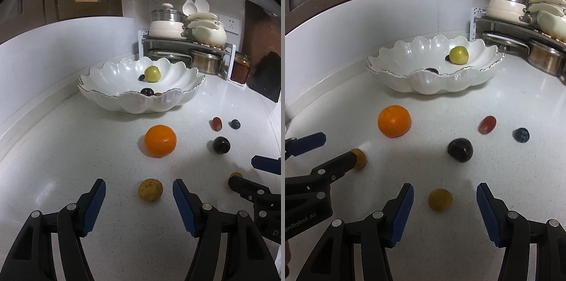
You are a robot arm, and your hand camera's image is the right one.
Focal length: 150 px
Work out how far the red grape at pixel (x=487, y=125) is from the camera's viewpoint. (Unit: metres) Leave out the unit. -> 0.182
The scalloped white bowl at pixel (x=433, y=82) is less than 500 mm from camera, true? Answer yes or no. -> Yes
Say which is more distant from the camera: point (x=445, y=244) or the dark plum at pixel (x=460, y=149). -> dark plum at pixel (x=460, y=149)
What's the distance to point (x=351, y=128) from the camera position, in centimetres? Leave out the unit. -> 23.1
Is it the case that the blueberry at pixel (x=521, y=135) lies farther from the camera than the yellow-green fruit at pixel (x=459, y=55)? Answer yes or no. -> No
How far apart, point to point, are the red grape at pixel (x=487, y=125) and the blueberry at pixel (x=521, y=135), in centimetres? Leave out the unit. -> 5.0
